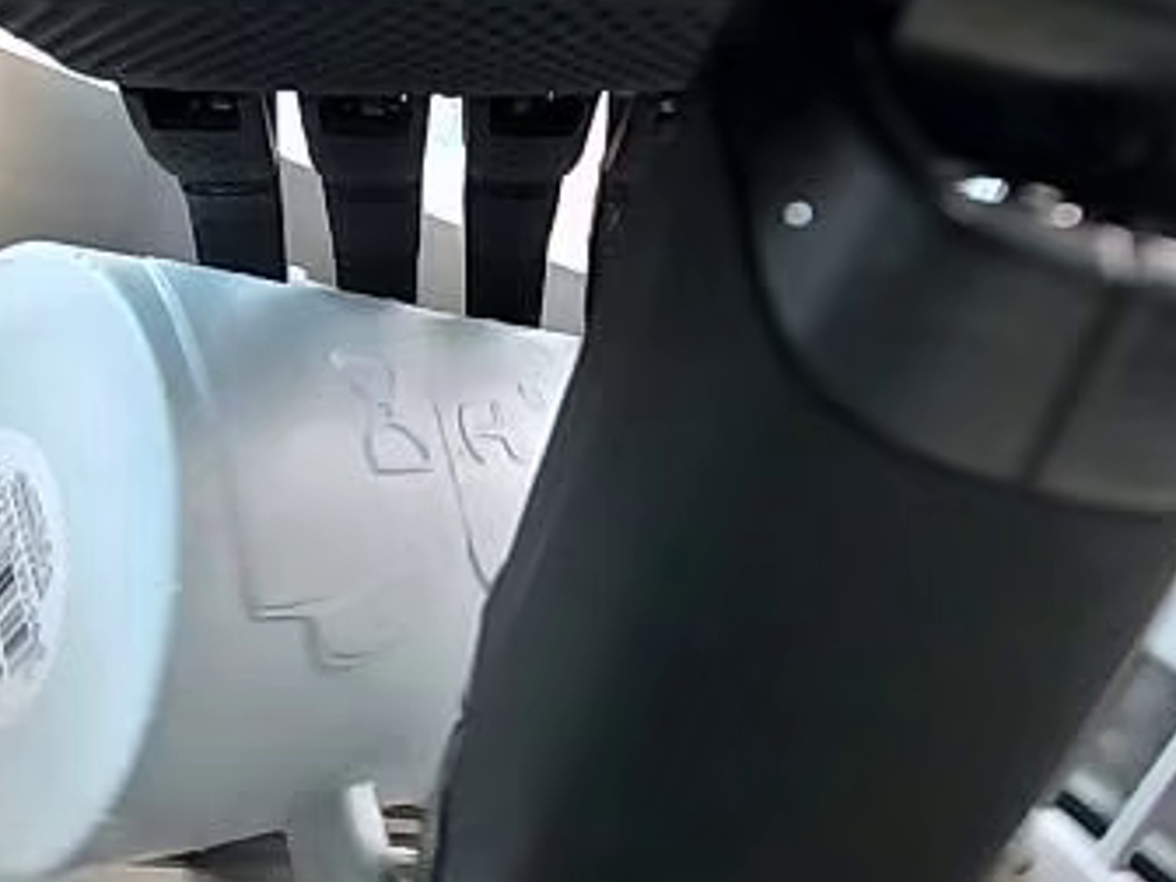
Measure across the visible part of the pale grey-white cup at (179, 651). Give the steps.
True size ≈ 5.3 cm
Edge pixels: (138, 857), (254, 281)
Size in the image = sqrt((254 - 138)^2 + (857 - 281)^2) = 588 px
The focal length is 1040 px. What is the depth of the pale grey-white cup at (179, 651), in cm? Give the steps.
Depth = focal length * true size / size in the image = 1040 * 5.3 / 588 = 9.4 cm
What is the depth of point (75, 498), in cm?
9.7
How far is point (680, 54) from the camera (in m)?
0.07
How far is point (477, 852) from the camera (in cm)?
6.8
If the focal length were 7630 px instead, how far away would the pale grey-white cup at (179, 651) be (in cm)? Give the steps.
Depth = focal length * true size / size in the image = 7630 * 5.3 / 588 = 68.8 cm
